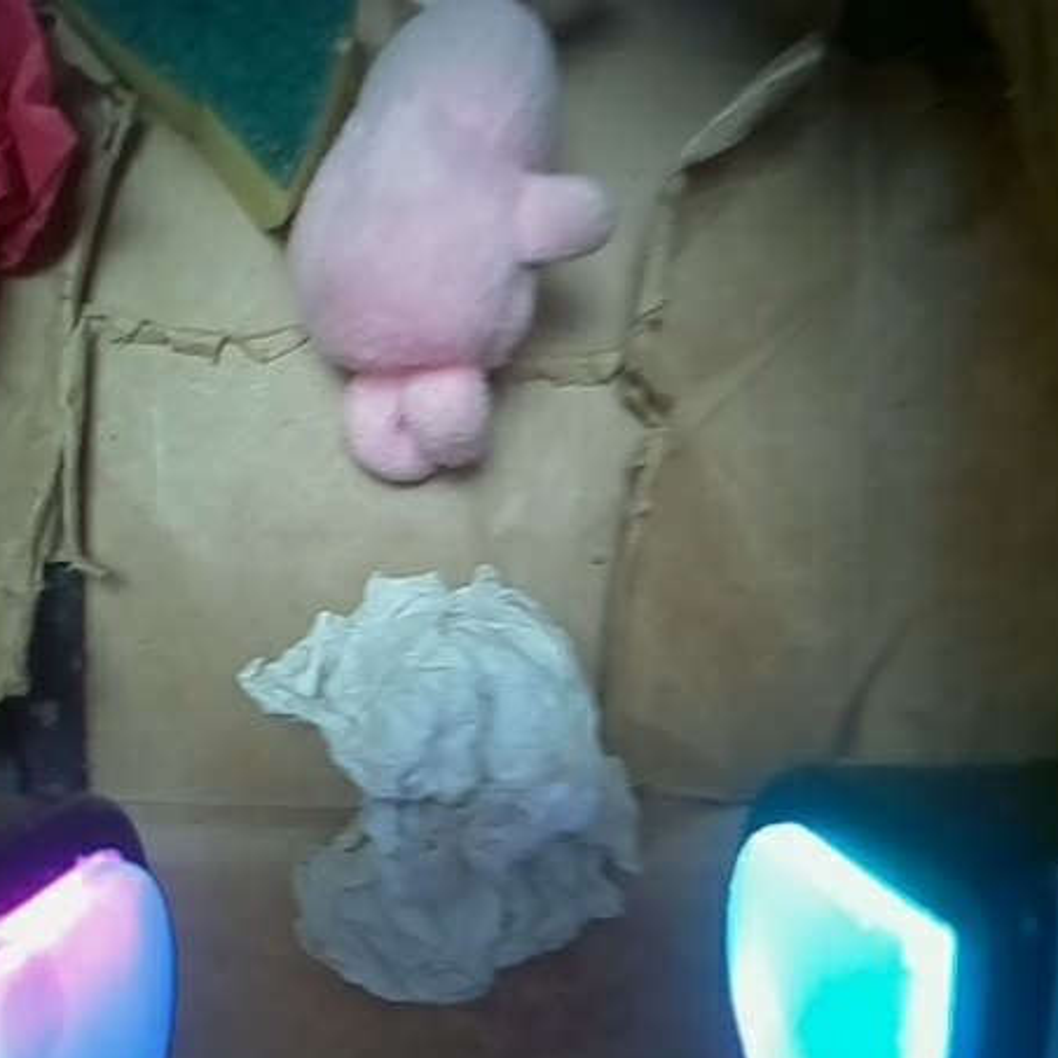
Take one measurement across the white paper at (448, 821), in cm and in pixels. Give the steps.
Real span ≈ 6.7 cm
Opposite edges: (358, 609), (509, 965)
Apparent span = √((509 - 358)² + (965 - 609)²) = 387 px
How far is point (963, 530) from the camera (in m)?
0.14
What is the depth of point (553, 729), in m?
0.11
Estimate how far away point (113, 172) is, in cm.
14.4
